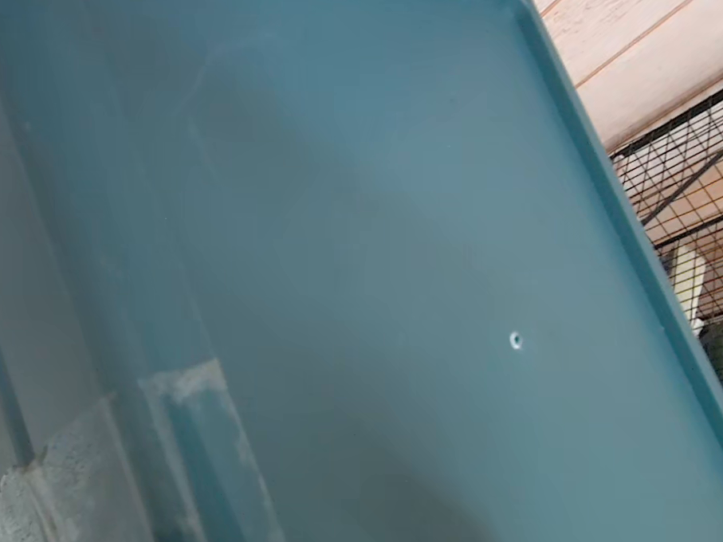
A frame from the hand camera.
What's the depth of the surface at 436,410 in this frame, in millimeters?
~107 mm.

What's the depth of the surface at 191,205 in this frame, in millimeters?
~88 mm.

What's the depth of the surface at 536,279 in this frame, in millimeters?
~153 mm.

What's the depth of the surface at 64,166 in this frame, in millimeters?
~73 mm.

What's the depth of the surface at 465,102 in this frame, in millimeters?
~163 mm.

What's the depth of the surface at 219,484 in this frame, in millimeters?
~65 mm.

